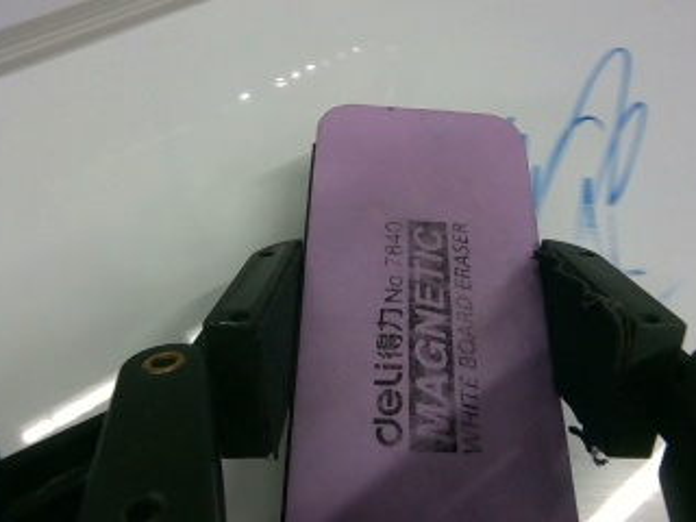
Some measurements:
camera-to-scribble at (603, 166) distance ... 5.7 in.
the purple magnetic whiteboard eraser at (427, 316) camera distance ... 3.3 in.
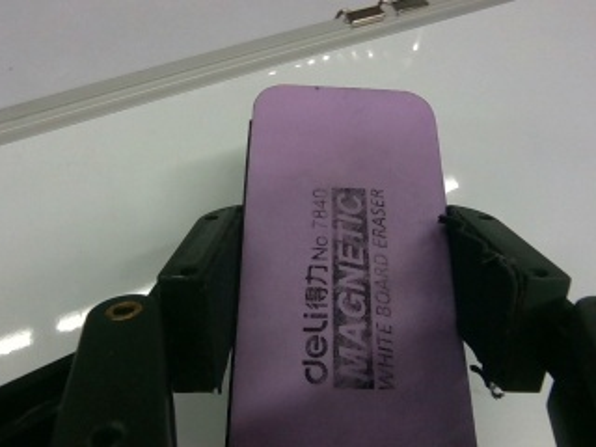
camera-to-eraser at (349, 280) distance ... 3.4 in.
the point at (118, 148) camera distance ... 6.5 in.
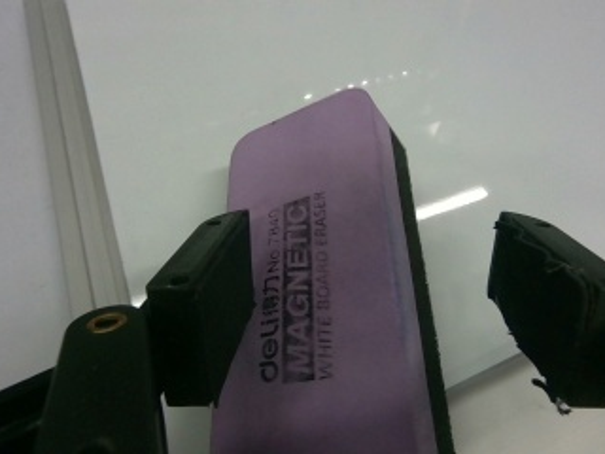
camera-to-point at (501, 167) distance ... 6.4 in.
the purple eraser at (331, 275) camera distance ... 3.5 in.
